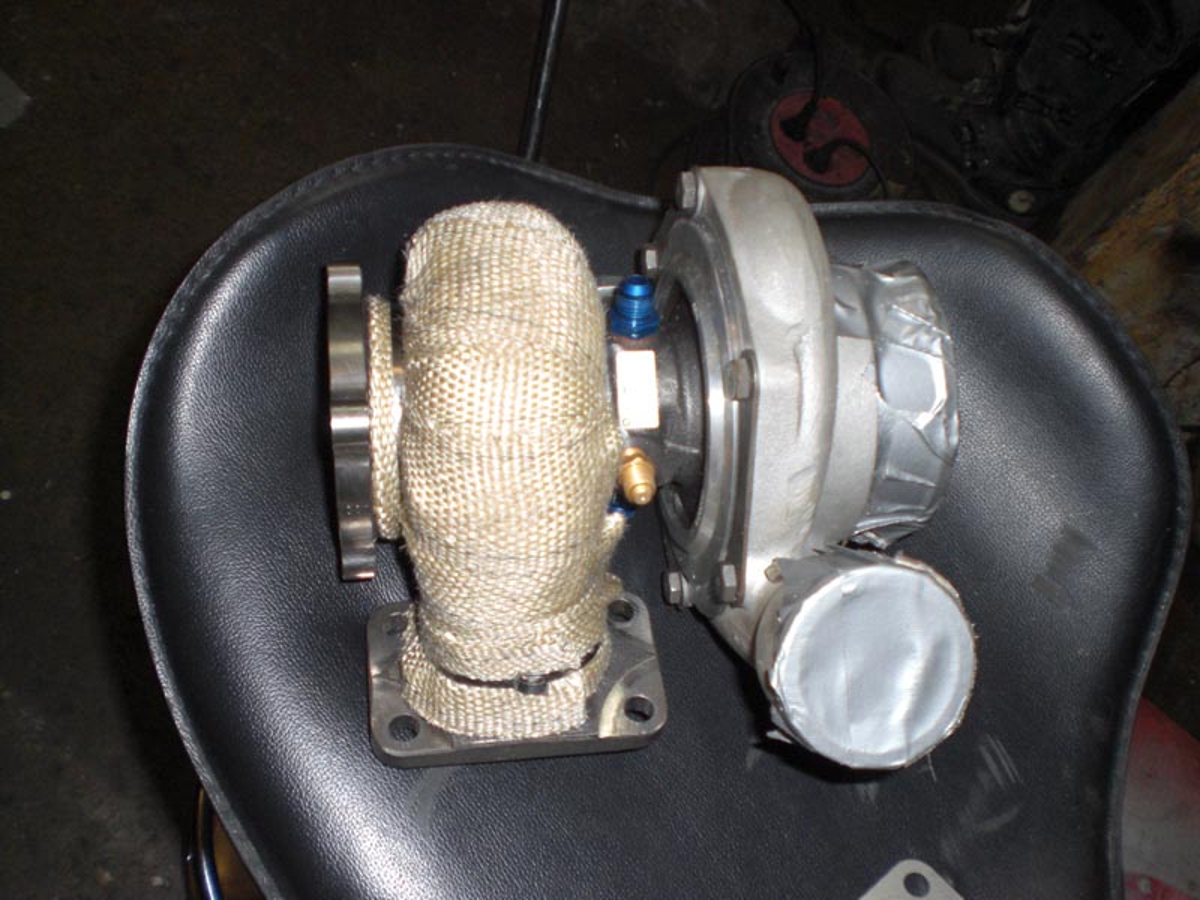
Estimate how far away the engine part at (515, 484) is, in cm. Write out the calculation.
Endpoints: (445, 208), (533, 757)
Real span ≈ 19.1 cm
Span in the image = √((533 - 445)² + (757 - 208)²) = 556 px
Focal length ≈ 1320 px
Depth = focal length · real span / span in the image = 1320 · 19.1 / 556 = 45.3 cm
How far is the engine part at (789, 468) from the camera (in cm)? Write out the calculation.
Endpoints: (793, 184), (827, 759)
Real span ≈ 20.2 cm
Span in the image = √((827 - 793)² + (759 - 184)²) = 576 px
Depth = focal length · real span / span in the image = 1320 · 20.2 / 576 = 46.3 cm
